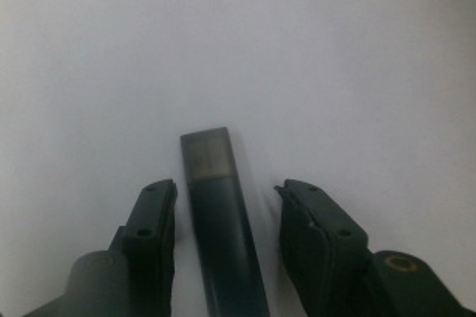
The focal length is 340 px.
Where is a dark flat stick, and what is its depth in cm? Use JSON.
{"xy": [223, 232], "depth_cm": 10.4}
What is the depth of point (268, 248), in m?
0.111
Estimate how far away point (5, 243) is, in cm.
11.7
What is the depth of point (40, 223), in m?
0.117
